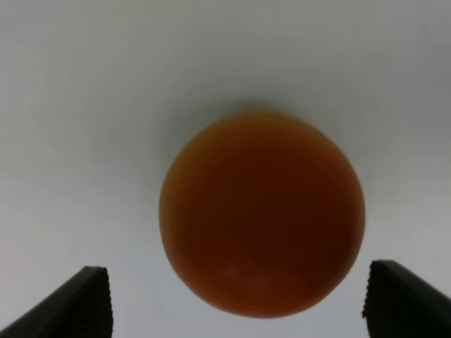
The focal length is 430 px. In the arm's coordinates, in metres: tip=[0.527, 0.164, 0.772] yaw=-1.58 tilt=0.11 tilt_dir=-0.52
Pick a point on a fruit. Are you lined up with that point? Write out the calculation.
Fruit: at (262, 219)
Going straight down, the gripper lands at: (240, 274)
Offset right in the image ≈ 0.005 m
Offset up in the image ≈ 0.020 m
Image right, in the arm's axes = (cos(yaw), sin(yaw)) = (cos(-1.58), sin(-1.58)) = (-0.009, -1.000)
Image up, in the arm's axes = (-sin(yaw), cos(yaw)) = (1.000, -0.009)
Move = offset right × image right + offset up × image up = 0.005 × (-0.009, -1.000) + 0.020 × (1.000, -0.009) = (0.020, -0.005) m
Goal = tip + move = (0.527, 0.164) + (0.020, -0.005) = (0.547, 0.159) m
Distance to move = √(0.020² + (-0.005)²) = 0.021 m
Lined up (within 0.02 m)? 0.021 ≥ 0.02, so no
